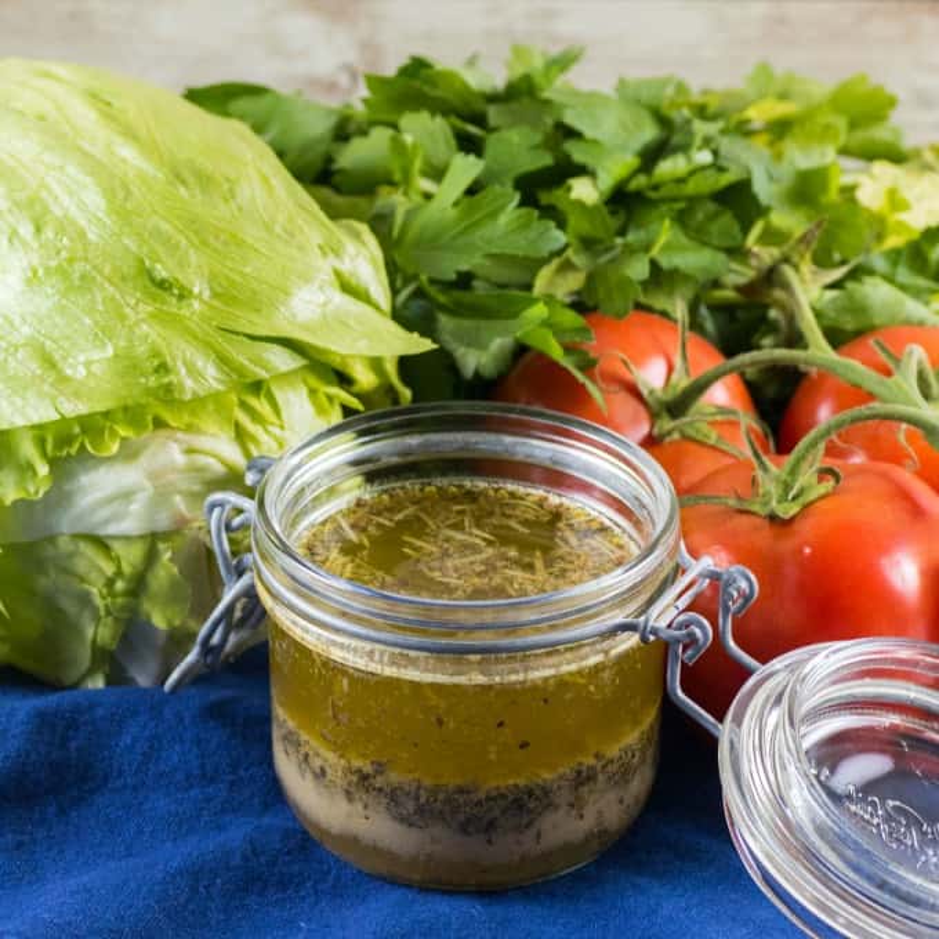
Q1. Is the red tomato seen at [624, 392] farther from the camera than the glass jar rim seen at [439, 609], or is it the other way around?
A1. the red tomato

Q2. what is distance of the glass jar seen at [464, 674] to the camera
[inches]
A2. ~17.1 inches

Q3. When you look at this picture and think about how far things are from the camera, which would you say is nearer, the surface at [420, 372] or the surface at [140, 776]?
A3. the surface at [140, 776]

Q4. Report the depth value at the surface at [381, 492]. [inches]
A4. ~19.6 inches

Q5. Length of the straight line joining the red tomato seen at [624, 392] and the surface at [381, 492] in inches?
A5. ~3.2 inches

